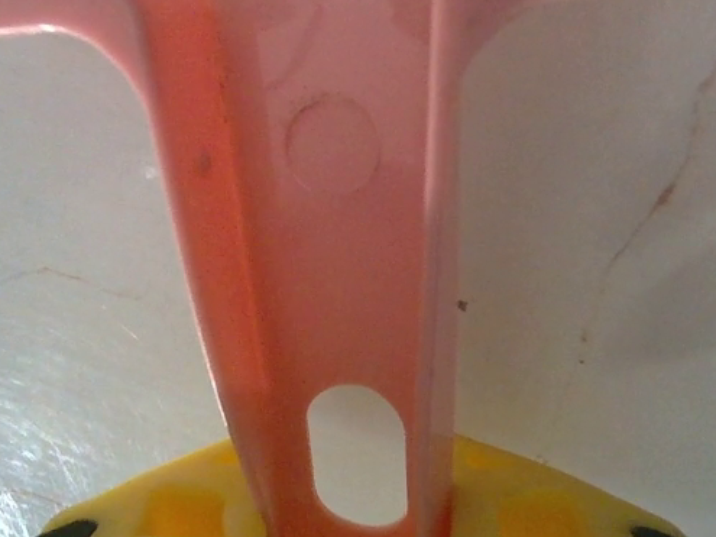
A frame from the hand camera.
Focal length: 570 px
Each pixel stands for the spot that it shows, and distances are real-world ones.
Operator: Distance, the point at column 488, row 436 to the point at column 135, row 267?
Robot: roughly 2.6 in
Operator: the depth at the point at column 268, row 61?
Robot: roughly 2.7 in
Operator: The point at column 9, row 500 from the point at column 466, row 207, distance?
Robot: roughly 5.4 in
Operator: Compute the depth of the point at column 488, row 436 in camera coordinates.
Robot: roughly 3.7 in
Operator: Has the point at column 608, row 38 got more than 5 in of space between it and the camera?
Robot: no
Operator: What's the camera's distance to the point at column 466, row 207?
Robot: roughly 3.1 in
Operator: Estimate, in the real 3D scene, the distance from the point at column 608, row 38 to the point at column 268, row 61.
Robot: roughly 1.6 in
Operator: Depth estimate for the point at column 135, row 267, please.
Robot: roughly 3.8 in
